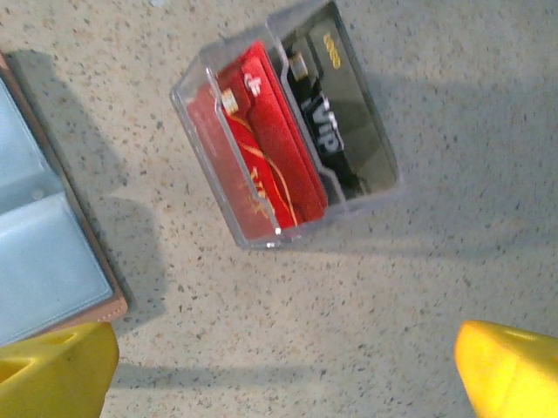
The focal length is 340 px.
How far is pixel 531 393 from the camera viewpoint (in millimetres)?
67

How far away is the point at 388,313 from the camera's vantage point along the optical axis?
24.0 cm

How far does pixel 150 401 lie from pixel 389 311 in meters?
0.165

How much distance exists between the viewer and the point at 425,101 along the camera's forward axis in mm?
244

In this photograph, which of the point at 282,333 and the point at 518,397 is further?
the point at 282,333

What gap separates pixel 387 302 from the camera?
0.786ft

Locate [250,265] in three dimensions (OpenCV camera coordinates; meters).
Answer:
(-0.019, 0.033, 0.214)

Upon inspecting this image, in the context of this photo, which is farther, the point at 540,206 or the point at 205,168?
the point at 540,206

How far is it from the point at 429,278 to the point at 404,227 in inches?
1.70

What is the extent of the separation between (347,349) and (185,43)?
0.222 metres

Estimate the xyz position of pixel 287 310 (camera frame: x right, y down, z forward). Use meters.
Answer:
(0.005, 0.063, 0.221)

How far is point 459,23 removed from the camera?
25.0 centimetres

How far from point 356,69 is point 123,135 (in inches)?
5.21

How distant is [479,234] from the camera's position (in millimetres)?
259

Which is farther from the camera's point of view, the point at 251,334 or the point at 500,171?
the point at 500,171

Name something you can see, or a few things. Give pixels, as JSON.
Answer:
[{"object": "clear tray", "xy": [261, 242]}]

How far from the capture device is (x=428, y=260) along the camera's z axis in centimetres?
24.8

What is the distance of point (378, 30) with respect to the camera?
0.234 m
